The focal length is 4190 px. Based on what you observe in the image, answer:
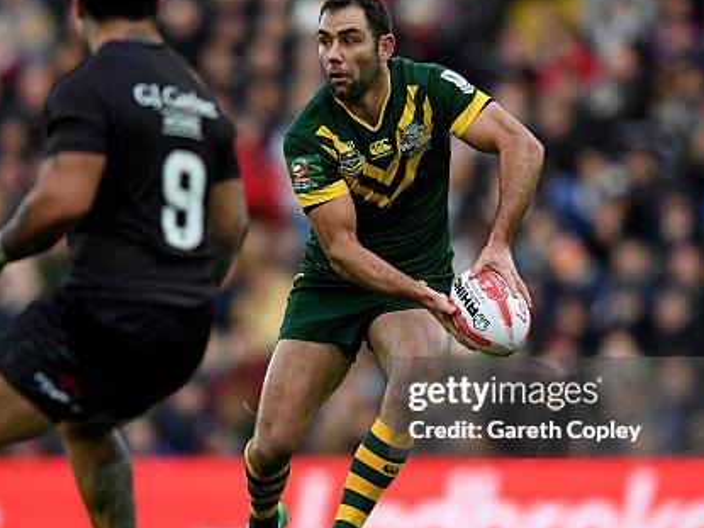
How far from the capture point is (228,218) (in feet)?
49.5

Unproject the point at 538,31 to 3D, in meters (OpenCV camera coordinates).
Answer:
(1.68, -2.09, 37.69)

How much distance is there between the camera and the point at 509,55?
35749mm

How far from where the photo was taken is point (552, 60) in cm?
3541

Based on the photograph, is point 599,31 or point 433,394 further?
point 599,31

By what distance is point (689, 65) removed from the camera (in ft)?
112

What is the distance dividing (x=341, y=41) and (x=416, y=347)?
143 centimetres

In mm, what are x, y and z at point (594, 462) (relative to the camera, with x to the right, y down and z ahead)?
(1690, 1383, 29176)

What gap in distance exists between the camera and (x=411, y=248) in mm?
19537

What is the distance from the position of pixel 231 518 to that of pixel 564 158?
5.03m

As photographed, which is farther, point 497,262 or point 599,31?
point 599,31

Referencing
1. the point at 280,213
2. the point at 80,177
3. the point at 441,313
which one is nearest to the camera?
the point at 80,177

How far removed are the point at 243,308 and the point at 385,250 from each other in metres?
15.2

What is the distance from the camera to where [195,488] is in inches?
1215

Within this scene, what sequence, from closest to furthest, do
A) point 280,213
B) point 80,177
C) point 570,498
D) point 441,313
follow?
point 80,177 → point 441,313 → point 570,498 → point 280,213

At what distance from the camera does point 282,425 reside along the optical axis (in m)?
19.3

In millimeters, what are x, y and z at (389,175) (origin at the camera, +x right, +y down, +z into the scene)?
(172, -407, 19334)

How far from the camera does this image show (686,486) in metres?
28.6

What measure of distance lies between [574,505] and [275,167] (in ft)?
24.1

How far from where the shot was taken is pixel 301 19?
37882 mm

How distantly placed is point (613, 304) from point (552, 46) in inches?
198

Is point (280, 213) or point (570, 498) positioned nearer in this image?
point (570, 498)

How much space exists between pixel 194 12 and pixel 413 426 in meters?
19.3
